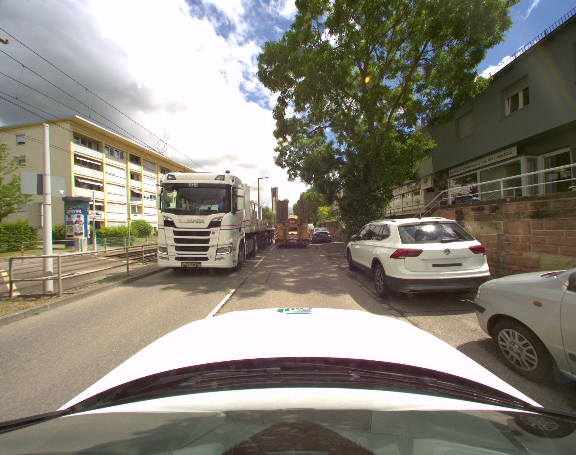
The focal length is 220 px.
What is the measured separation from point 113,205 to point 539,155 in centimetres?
4173

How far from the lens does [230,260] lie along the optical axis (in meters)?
7.04

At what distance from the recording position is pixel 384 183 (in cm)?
1108

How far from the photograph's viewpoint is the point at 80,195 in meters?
26.0

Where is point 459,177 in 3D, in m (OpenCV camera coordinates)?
(9.64, -2.79, 12.41)

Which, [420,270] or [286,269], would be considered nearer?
[420,270]

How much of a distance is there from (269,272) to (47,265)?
5594mm

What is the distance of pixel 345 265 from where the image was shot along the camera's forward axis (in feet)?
27.8

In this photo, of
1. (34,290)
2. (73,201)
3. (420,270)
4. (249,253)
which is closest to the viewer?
(420,270)

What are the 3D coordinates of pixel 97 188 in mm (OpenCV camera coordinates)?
(-26321, -5004, 29146)

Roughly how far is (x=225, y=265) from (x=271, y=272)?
1.54 metres

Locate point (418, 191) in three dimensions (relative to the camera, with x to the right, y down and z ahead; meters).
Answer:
(10.36, -2.79, 17.64)

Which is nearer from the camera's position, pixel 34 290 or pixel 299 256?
pixel 34 290

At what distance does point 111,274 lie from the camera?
286 inches

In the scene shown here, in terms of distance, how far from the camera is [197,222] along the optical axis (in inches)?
269

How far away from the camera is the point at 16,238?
47.5ft

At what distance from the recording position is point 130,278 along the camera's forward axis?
6.21m

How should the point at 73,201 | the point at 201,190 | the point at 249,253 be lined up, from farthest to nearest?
the point at 73,201 → the point at 249,253 → the point at 201,190

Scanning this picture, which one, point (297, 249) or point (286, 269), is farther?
point (297, 249)

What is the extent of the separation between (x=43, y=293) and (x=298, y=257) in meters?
8.51

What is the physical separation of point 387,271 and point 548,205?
2.95 metres

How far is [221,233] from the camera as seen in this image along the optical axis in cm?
698

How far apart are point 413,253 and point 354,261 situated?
3.00 m
